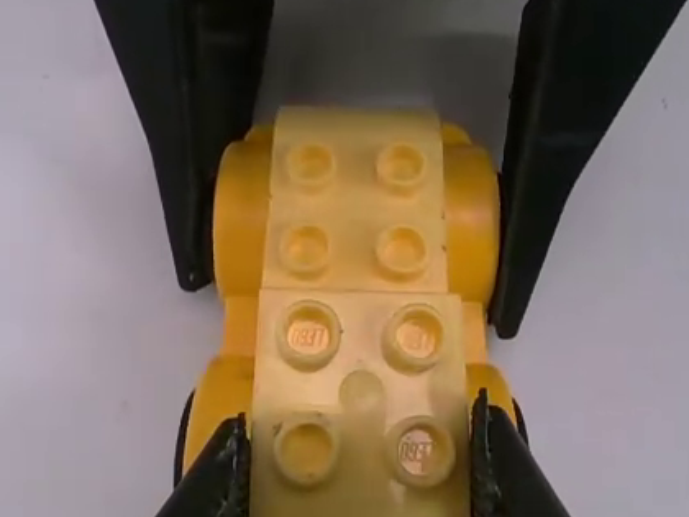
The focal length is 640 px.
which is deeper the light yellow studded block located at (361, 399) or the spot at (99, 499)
In this photo, of the light yellow studded block located at (361, 399) and the spot at (99, 499), the more distant one is the spot at (99, 499).
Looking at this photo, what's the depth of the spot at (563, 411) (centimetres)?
Along the camera's viewing axis, the spot at (563, 411) is 14.4 centimetres out.
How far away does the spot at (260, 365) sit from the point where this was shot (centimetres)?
In this image, the depth of the spot at (260, 365) is roughly 9.8 centimetres.
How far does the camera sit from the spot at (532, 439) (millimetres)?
The depth of the spot at (532, 439) is 142 millimetres.
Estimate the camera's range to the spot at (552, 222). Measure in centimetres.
Seen from the camera, the spot at (552, 222) lies at a depth of 11.8 centimetres.
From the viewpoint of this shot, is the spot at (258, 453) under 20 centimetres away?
yes
